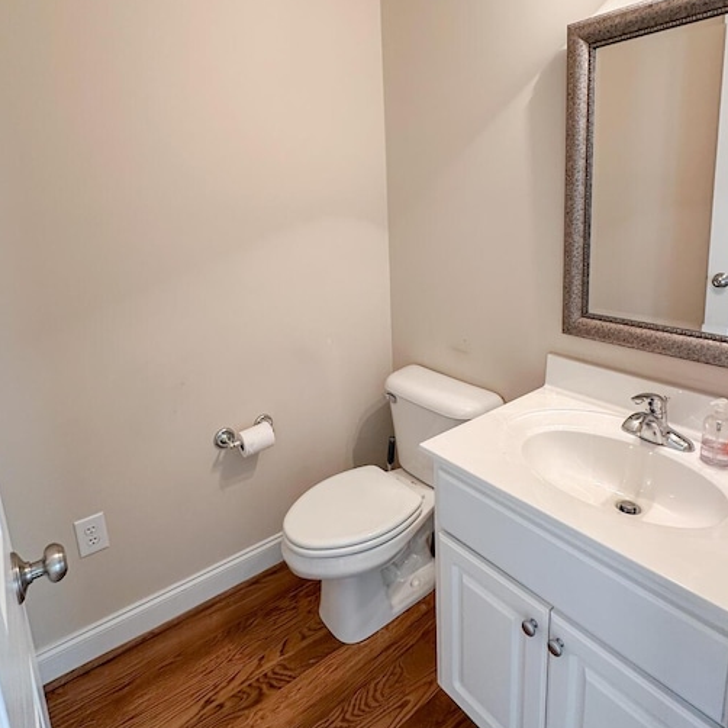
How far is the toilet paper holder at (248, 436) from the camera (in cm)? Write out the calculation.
Opposite edges: (214, 446), (273, 426)
Real span ≈ 21.2 cm
Span in pixels = √((273 − 214)² + (446 − 426)²) = 62 px
Focal length ≈ 510 px
Depth = focal length × real span ÷ span in pixels = 510 × 21.2 ÷ 62 = 174.4 cm
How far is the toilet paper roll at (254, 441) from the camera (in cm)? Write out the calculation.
Opposite edges: (237, 448), (274, 430)
Real span ≈ 13.6 cm
Span in pixels = √((274 − 237)² + (448 − 430)²) = 41 px
Depth = focal length × real span ÷ span in pixels = 510 × 13.6 ÷ 41 = 169.2 cm
